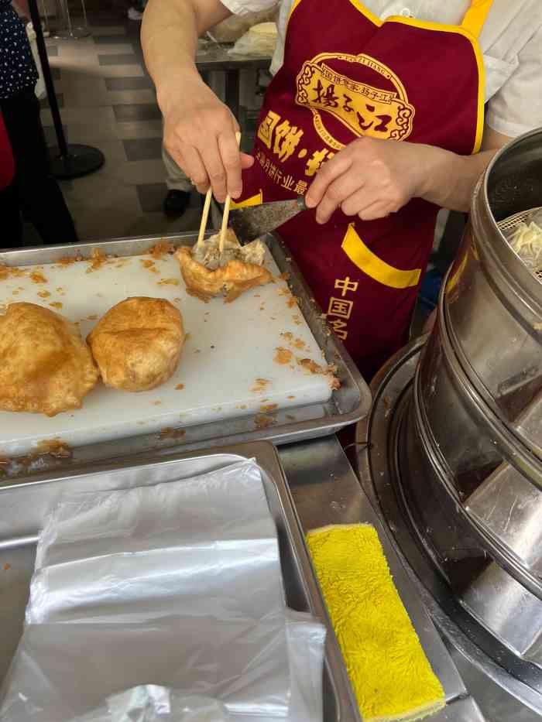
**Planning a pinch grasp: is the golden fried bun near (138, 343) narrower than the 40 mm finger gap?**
No

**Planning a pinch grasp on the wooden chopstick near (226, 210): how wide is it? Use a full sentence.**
To fit around the wooden chopstick near (226, 210), the fingers should spread 6 mm.

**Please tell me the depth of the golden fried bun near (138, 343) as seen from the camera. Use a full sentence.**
Relative to the camera, the golden fried bun near (138, 343) sits at a depth of 714 mm.

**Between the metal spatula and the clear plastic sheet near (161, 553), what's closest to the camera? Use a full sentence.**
Looking at the metal spatula and the clear plastic sheet near (161, 553), the camera sits closer to the clear plastic sheet.

